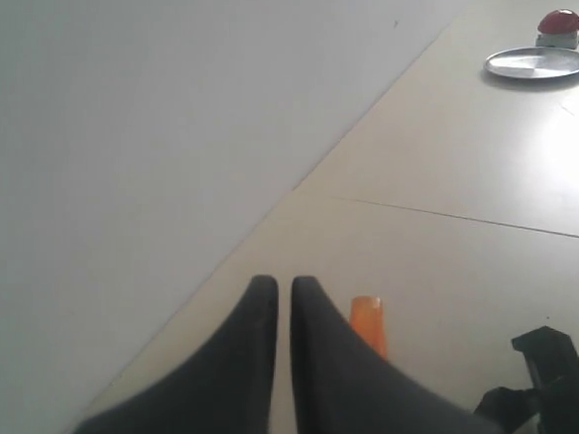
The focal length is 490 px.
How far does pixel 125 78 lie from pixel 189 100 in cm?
8.6

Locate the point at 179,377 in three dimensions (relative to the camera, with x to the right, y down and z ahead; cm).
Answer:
(-1.6, 2.3, 7.2)

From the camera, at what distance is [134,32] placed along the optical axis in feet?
1.396

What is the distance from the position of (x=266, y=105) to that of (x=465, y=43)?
72.5 centimetres

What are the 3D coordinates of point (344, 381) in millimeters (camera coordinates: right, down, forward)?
(8, 23, 68)

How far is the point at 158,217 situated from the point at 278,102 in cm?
24.7

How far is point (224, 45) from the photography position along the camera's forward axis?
53.3 cm

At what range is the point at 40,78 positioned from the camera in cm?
36.1

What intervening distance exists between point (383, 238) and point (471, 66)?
59.0cm

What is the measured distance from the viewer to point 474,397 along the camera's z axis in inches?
16.39

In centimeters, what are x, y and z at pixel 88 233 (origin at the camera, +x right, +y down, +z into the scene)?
(-17.5, 1.4, 42.9)

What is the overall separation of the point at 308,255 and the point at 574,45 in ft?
2.684

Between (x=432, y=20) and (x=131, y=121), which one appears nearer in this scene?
(x=131, y=121)

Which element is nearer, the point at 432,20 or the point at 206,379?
the point at 206,379

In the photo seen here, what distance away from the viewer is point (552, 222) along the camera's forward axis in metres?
0.579

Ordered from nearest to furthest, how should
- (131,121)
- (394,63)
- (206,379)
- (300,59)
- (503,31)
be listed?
(206,379), (131,121), (300,59), (394,63), (503,31)

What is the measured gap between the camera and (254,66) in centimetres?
58.9

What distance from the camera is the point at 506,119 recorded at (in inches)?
31.67

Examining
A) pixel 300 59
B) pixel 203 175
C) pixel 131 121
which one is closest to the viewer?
pixel 131 121

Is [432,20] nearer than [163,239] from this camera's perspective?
No

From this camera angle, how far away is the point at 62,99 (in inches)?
14.96

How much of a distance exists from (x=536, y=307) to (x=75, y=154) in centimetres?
44.4

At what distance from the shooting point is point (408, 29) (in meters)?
1.017
